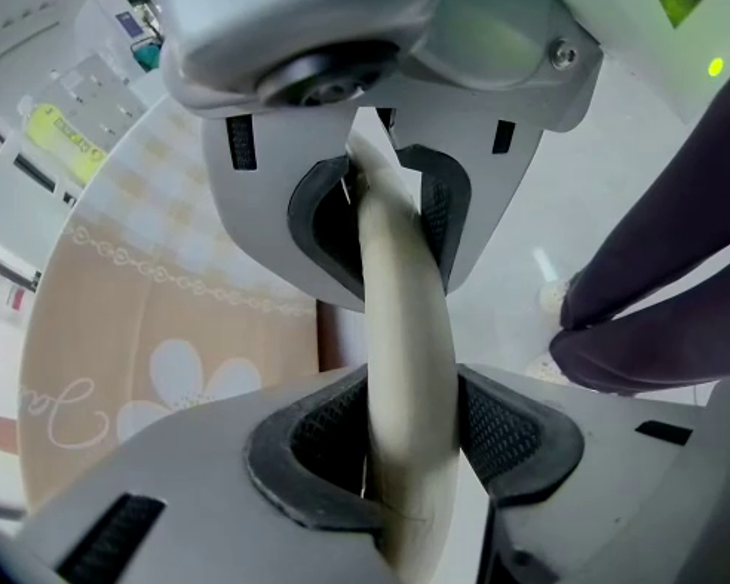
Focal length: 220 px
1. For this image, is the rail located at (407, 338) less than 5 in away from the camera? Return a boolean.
True
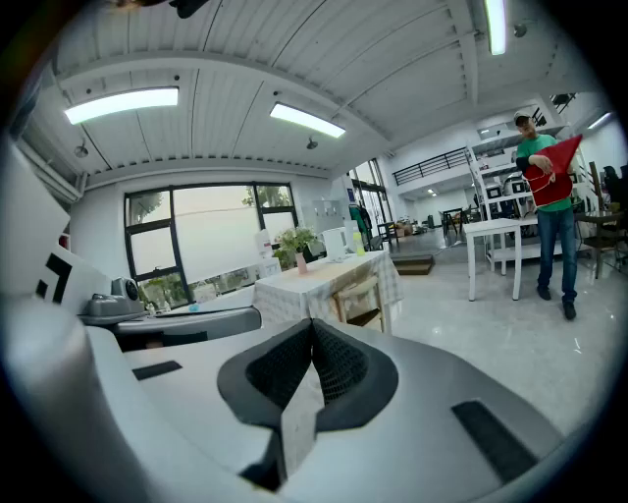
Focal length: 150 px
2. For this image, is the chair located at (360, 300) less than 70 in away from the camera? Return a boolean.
True
